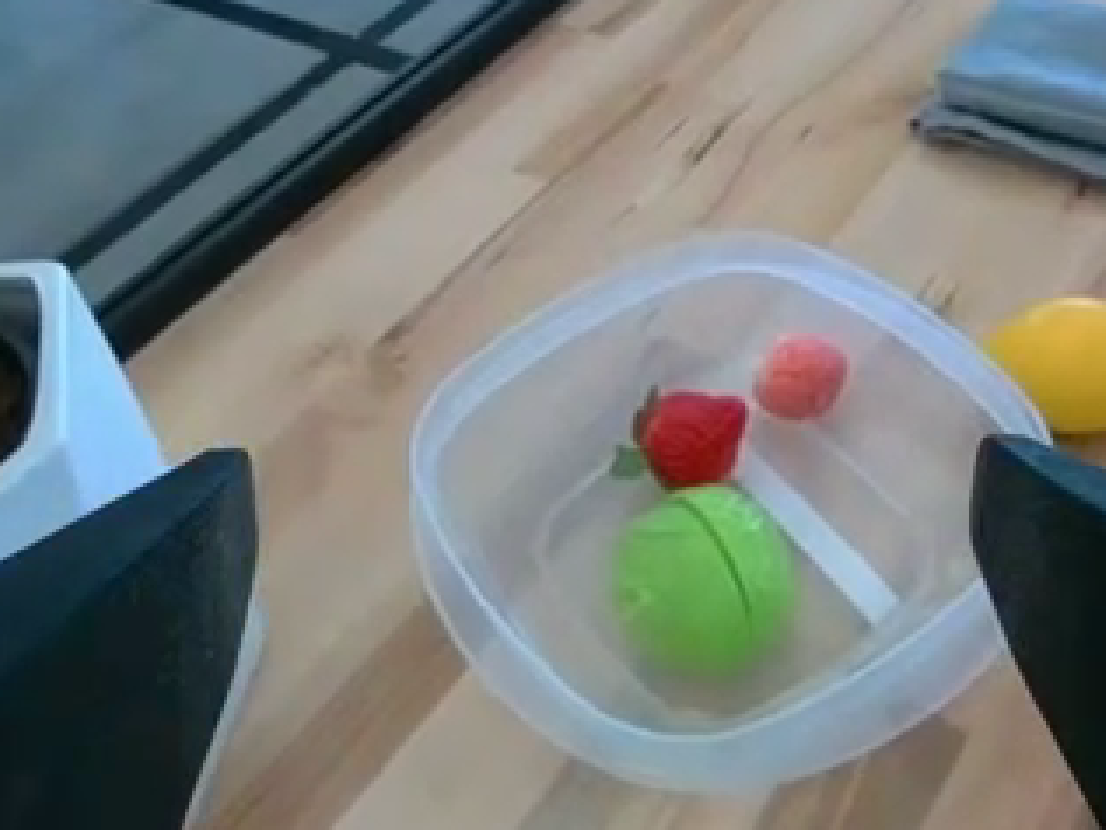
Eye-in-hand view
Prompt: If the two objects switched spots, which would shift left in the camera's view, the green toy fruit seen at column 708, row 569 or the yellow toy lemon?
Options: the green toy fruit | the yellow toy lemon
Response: the yellow toy lemon

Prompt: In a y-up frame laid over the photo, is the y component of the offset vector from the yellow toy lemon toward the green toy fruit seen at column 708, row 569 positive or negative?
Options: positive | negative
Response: negative

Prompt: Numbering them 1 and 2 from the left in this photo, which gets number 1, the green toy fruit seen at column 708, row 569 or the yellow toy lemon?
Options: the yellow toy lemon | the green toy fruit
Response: the green toy fruit

